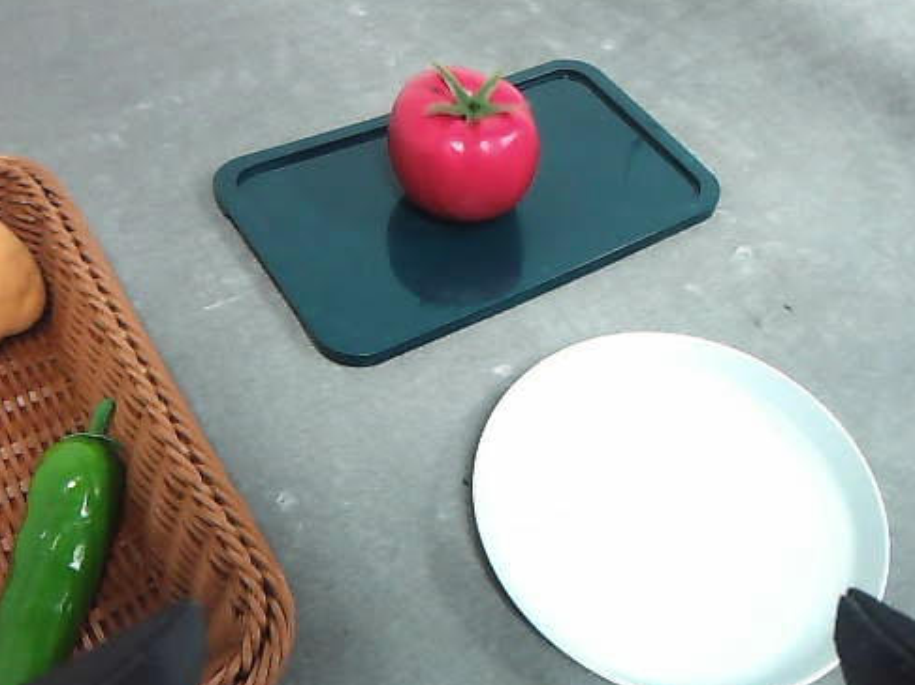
Q: Which direction, up or down in its own view, must the hand go to point right at the tray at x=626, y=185?
A: up
Q: How far left/right, up/down and in/out from the fingertips is the tomato in centimeters? Digits only. Count right and up and forward as positive.
A: [-3.3, 4.6, 35.1]
Q: Sideways, where's the green pepper compared to the fingertips in centimeters? Digits only. Positive means right.
A: -17.2
Q: For alignment with the tray, is a rightward move of the end effector required? Yes or no?
A: yes
Q: Along the approach vector, what's the offset from the TCP to the plate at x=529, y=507 in centimeters? Digits only.
A: 23.7
Q: Along the tool's pointing axis, how far past the tip is the green pepper in centimeters? Digits only.
A: 16.6
Q: Does the TCP fall short of the tray after 90 centimetres along its heading? Yes or no?
A: no
